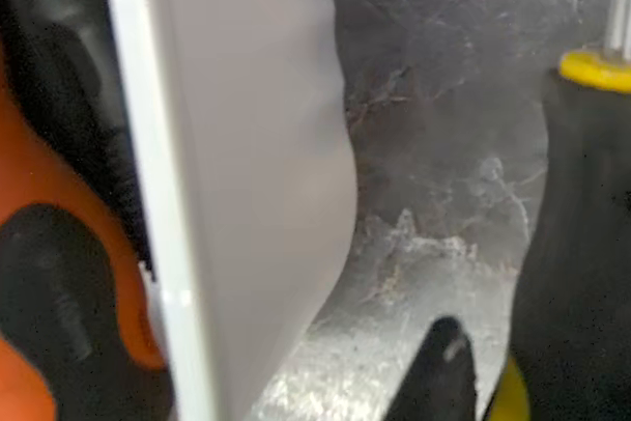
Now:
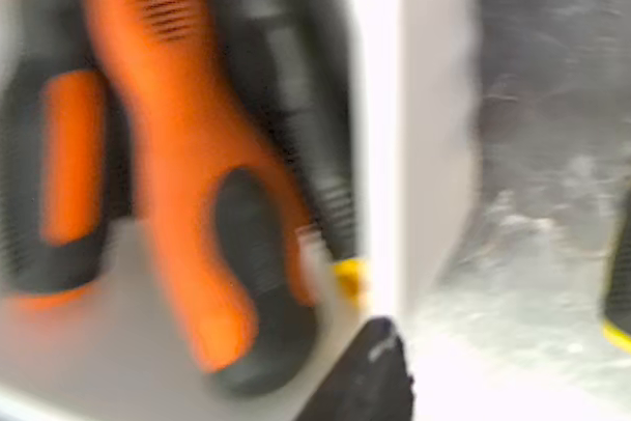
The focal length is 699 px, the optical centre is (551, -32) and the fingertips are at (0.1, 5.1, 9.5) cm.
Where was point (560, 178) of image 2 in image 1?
[467, 187]
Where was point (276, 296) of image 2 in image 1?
[98, 362]
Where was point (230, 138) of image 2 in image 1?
[21, 172]
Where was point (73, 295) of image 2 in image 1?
out of view
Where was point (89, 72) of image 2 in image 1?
out of view
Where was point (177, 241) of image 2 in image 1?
out of view
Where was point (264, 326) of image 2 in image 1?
[72, 402]
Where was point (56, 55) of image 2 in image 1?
out of view
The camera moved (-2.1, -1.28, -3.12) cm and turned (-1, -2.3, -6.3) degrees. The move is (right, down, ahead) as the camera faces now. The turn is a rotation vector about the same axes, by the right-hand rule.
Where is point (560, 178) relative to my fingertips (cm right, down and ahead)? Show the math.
Same point in image 1: (467, 187)
Lens distortion: small
With the camera's turn undone = (467, 187) rotated by (1, 2.3, 6.3) degrees = (473, 164)
Disparity in x = 473 - 560 = -87 px
Pixels from centre = 473 - 551 = -78 px
Depth = (focal length * move right - pixels from centre * move ahead) / disparity = (699 * (-2.1) - (-78) * (-3.12)) / (-87) = (-1467.9 - 243.36) / (-87) = -1711.26 / (-87) = 19.7 cm
Right of the camera: about 0.2 cm
Down from the camera: about 5.5 cm
Offset = (right, down, depth) - fingertips = (0.2, 5.5, 19.7) - (0.1, 5.1, 9.5) = (0.1, 0.4, 10.2) cm
Between the fingers? no
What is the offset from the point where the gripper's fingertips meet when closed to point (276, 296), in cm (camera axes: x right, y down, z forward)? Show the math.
Same point in image 1: (98, 362)
Lens distortion: small
With the camera's turn undone = (98, 362) rotated by (1, 2.3, 6.3) degrees = (103, 288)
Disparity in x = 103 - 276 = -173 px
Pixels from centre = 103 - 551 = -448 px
Depth = (focal length * move right - pixels from centre * move ahead) / disparity = (699 * (-2.1) - (-448) * (-3.12)) / (-173) = (-1467.9 - 1397.76) / (-173) = -2865.66 / (-173) = 16.6 cm
Right of the camera: about -6.6 cm
Down from the camera: about 7.3 cm
Offset = (right, down, depth) - fingertips = (-6.6, 7.3, 16.6) - (0.1, 5.1, 9.5) = (-6.7, 2.2, 7.1) cm
Between the fingers? no
